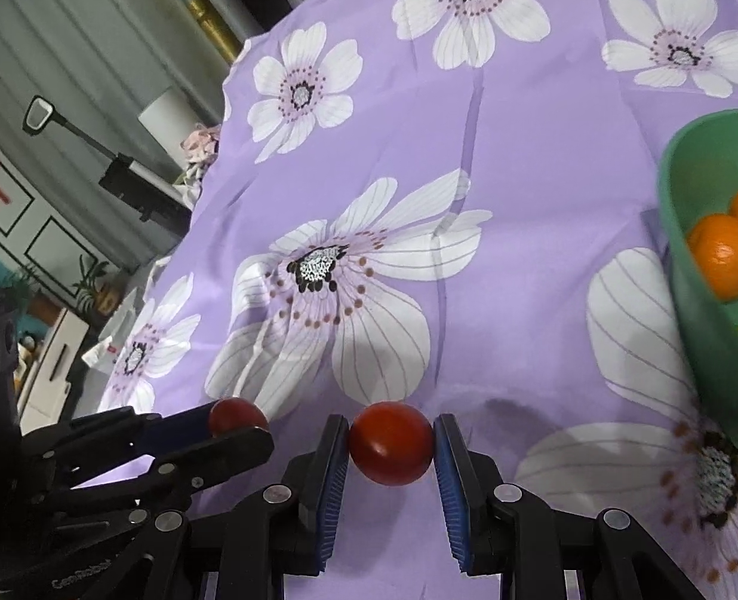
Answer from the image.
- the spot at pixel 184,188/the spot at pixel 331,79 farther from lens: The spot at pixel 184,188
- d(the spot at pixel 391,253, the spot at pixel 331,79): 44 cm
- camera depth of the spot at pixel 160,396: 32 cm
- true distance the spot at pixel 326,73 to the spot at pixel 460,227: 46 cm
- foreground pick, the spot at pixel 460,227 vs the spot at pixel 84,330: The spot at pixel 460,227
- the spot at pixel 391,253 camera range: 23 cm
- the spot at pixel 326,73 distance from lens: 51 cm
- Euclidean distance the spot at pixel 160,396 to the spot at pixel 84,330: 188 cm
